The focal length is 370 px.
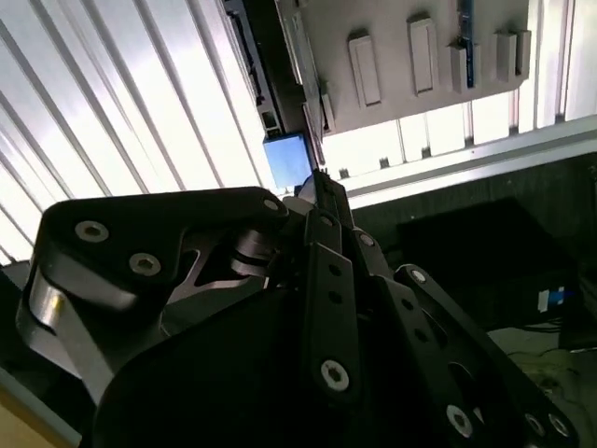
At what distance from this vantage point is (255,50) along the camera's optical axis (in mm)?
162

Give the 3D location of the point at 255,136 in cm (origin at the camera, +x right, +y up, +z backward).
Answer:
(-3.9, 7.8, -34.4)

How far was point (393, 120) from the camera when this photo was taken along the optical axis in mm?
331

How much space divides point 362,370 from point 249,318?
0.025 m

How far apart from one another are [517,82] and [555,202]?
118.8 centimetres

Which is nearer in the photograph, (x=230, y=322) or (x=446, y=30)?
(x=230, y=322)

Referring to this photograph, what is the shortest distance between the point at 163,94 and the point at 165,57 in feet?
0.103

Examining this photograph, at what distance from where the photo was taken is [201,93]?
1.060ft

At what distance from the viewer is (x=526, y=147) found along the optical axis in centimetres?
34.2

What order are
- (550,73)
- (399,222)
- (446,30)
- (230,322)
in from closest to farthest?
(230,322) < (446,30) < (550,73) < (399,222)

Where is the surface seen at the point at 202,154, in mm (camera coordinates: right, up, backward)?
(-91, 64, -355)

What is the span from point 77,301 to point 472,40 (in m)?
0.290

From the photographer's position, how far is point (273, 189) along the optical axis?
14.74 inches

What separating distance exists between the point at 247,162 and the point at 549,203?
128.8 centimetres

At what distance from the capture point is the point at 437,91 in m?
0.303

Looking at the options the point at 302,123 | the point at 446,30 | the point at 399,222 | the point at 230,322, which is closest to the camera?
the point at 230,322

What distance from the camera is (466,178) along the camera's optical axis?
360 millimetres

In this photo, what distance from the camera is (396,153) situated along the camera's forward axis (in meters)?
0.348

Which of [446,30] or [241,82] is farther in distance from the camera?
[241,82]

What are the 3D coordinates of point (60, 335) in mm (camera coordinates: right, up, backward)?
(-51, -24, -78)

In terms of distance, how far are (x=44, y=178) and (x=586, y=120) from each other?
0.518m

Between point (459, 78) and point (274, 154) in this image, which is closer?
point (274, 154)

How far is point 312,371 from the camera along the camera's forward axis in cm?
6.4
